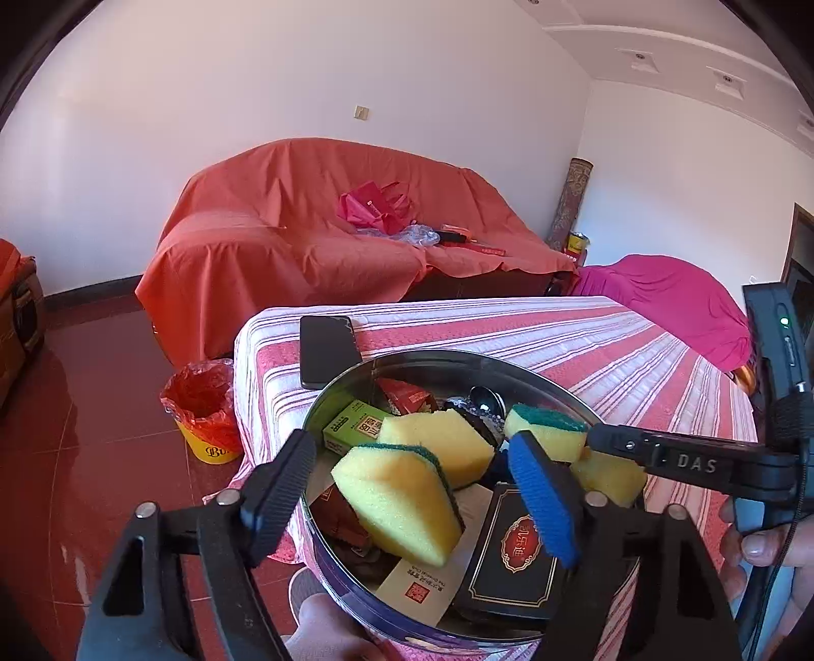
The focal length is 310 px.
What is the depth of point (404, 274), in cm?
106.7
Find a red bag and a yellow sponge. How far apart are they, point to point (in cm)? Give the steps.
Red bag: at (357, 205), depth ≈ 123.6 cm
Yellow sponge: at (462, 450), depth ≈ 20.0 cm
Difference in the image plane ≈ 74.3 cm
Depth difference = 123.6 - 20.0 = 103.6 cm
Total distance = √(difference in the image plane² + depth difference²) = √(74.3² + 103.6²) = 127.5 cm
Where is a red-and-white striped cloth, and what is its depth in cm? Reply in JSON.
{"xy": [637, 375], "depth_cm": 51.7}
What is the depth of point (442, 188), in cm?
172.7
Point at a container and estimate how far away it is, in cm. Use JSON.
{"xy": [442, 372], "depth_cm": 30.8}
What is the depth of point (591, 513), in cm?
6.6
